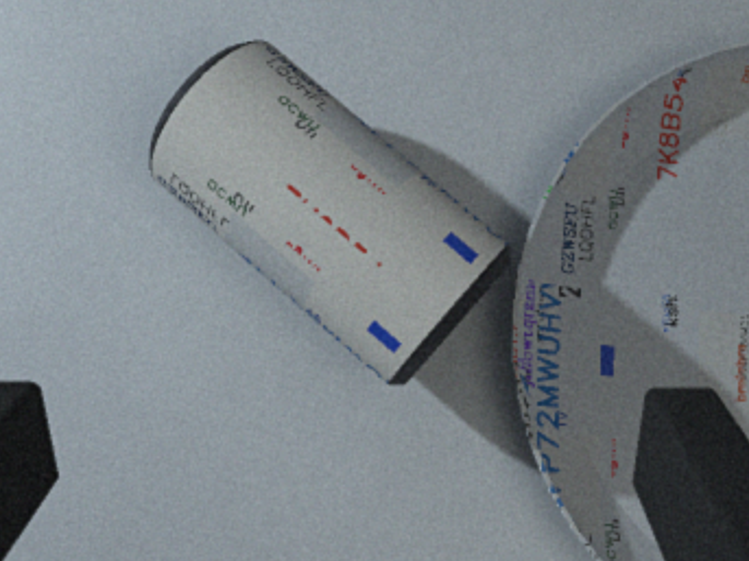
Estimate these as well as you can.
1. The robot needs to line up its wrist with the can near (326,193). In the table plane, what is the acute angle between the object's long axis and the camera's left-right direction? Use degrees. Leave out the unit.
41
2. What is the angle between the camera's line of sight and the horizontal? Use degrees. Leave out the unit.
78
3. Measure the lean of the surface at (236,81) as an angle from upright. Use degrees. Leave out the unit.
78
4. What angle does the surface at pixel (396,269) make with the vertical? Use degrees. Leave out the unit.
79
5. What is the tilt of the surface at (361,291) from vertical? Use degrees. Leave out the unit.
56
